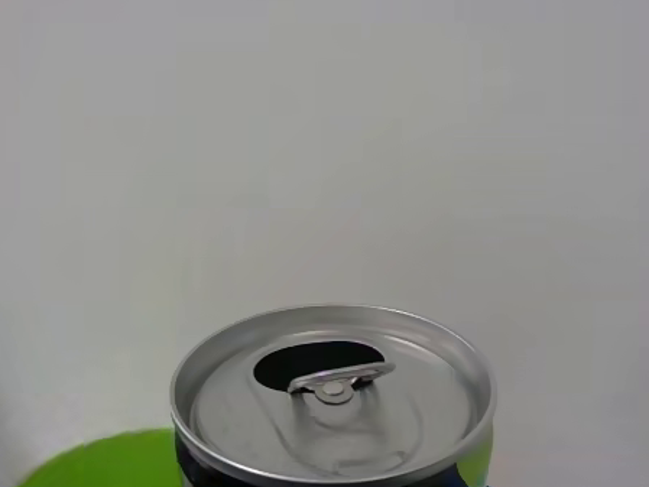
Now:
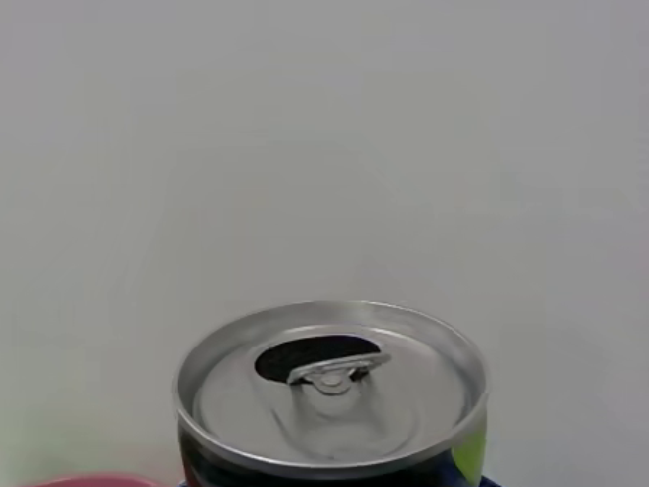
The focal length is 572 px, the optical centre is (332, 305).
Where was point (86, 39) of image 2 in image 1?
[341, 134]
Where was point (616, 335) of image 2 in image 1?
out of view
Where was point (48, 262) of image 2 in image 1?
[282, 300]
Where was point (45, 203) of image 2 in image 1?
[288, 254]
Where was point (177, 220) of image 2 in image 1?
[403, 269]
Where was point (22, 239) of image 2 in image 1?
[262, 282]
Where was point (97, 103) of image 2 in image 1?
[345, 180]
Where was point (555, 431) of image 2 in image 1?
out of view
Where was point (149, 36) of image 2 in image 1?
[394, 132]
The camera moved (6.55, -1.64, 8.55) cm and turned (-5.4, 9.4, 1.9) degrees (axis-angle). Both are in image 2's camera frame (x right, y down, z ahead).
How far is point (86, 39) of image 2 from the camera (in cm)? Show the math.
Match in image 1: (341, 134)
Lens distortion: small
Corrected for the turn = (341, 134) rotated by (5.4, -9.4, -1.9) degrees = (238, 72)
Shift in x = 238 - 86 = 152 px
Pixels from centre = 238 - 332 = -94 px
Depth = (focal length * move right - pixels from centre * move ahead) / shift = (572 * 6.55 - (-94) * 8.55) / 152 = (3746.6 - (-803.7)) / 152 = 4550.3 / 152 = 29.9 cm
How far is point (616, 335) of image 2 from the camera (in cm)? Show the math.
Match in image 1: out of view, so can't triangulate
Depth ≈ 24.5 cm
